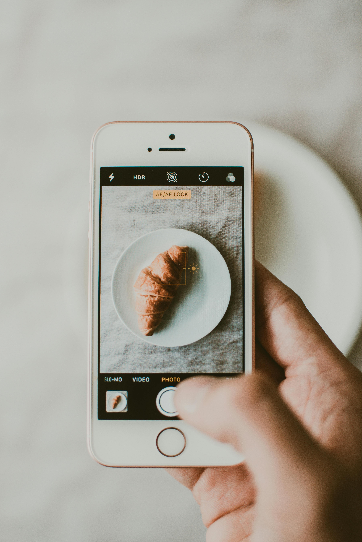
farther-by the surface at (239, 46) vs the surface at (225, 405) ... 11 cm
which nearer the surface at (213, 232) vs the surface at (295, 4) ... The surface at (213, 232)
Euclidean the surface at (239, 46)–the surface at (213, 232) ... 11 cm
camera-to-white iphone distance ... 13 cm
